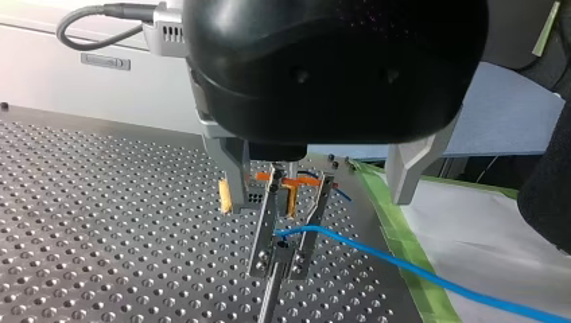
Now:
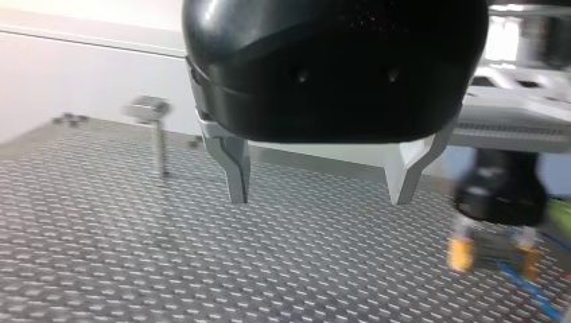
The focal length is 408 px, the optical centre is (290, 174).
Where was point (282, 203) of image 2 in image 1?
[70, 168]
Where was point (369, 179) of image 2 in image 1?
[186, 146]
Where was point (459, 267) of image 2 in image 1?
[225, 207]
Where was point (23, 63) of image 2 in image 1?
out of view
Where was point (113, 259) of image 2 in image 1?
out of view
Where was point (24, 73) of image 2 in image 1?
out of view
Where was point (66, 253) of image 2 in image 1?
out of view
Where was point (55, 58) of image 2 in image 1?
out of view
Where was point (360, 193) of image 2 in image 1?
[171, 158]
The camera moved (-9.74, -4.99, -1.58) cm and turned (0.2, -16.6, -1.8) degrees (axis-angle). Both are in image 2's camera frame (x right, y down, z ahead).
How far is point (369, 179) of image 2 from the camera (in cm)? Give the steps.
In image 1: (186, 146)
Lens distortion: small
Corrected for the turn = (186, 146) rotated by (-0.2, 16.6, 1.8) degrees = (307, 147)
Shift in x = 307 − 369 = -62 px
Pixels from centre = 307 − 290 = 17 px
Depth = (focal length × move right − pixels from centre × move ahead) ÷ shift = (408 × (-9.74) − 17 × (-1.58)) ÷ (-62) = (-3973.92 − (-26.86)) ÷ (-62) = -3947.06 ÷ (-62) = 63.7 cm
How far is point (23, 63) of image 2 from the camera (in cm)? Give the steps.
In image 1: out of view, so can't triangulate
Estimated depth ≈ 121.7 cm
